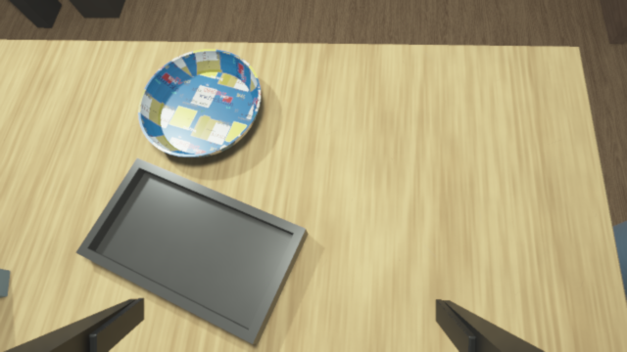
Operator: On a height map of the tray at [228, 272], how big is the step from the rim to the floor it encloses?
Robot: 12 millimeters
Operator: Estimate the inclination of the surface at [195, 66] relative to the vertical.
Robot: 30°
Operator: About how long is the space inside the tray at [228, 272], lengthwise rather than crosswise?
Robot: 169 millimeters
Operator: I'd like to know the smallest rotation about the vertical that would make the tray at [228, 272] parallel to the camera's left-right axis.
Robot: 24°
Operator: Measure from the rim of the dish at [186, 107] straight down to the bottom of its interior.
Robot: 23 millimeters
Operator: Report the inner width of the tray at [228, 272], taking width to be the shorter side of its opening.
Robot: 86 millimeters
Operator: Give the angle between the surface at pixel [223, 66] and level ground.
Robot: 58°
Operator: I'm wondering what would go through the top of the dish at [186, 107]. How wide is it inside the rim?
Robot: 123 millimeters
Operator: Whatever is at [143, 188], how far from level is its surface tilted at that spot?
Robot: 1°
